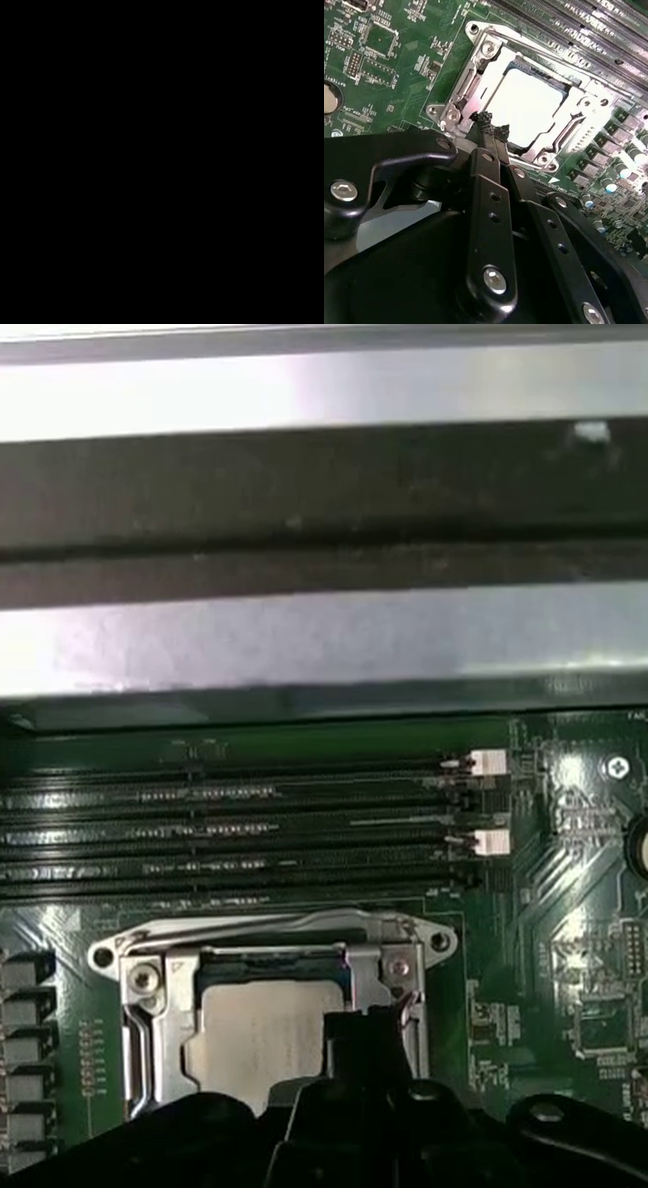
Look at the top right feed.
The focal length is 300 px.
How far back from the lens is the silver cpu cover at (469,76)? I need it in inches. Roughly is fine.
Around 7 in.
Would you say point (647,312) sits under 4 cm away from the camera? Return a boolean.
False
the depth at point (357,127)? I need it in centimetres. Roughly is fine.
Around 19 cm.
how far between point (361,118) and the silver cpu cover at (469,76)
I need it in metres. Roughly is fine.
Around 0.08 m.
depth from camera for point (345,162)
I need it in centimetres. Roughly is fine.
Around 8 cm.
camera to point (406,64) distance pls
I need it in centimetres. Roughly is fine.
Around 17 cm.
